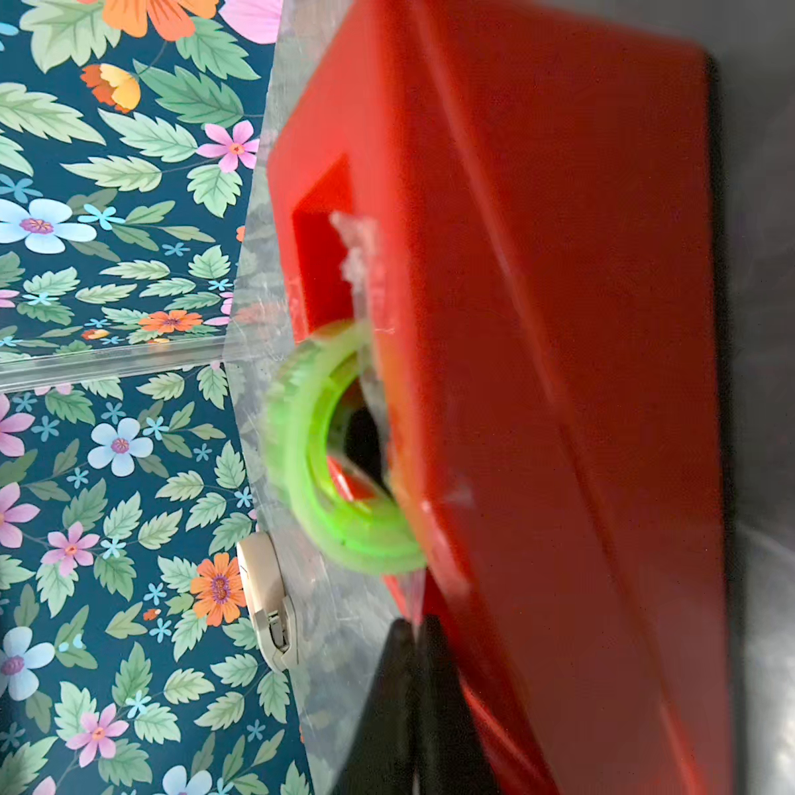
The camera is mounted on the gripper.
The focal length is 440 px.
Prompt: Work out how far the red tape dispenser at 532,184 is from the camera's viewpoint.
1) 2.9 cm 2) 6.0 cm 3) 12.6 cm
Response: 2

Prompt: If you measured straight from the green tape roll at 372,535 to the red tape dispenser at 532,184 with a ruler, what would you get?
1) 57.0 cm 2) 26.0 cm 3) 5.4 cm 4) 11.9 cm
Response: 3

